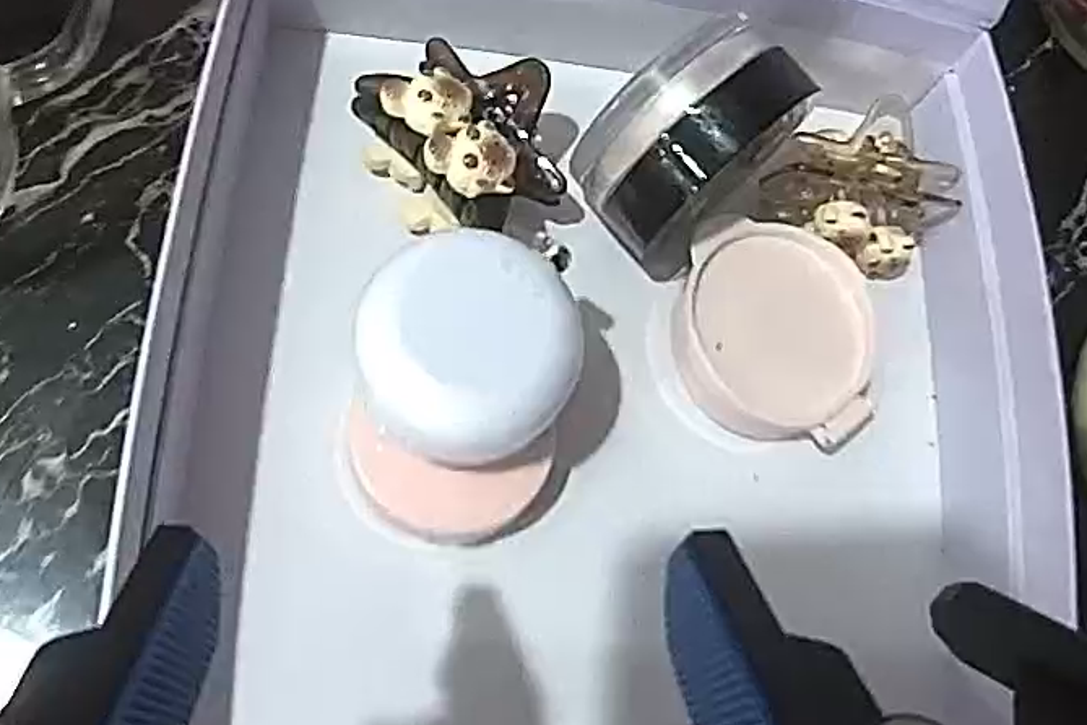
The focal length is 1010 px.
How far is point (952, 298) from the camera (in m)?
0.258
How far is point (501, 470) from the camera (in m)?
0.217
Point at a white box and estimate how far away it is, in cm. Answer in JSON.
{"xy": [998, 280], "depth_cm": 23.8}
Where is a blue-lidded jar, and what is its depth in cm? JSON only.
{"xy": [465, 369], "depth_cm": 19.1}
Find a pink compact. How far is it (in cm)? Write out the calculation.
Location: (457, 486)
Opposite edges: (420, 536), (496, 233)
Apparent span = sqrt((496 - 420)^2 + (536 - 233)^2) = 312 px
True span ≈ 6.7 cm
Distance from the camera = focal length * true span / apparent span = 1010 * 6.7 / 312 = 21.7 cm
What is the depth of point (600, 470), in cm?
24.4
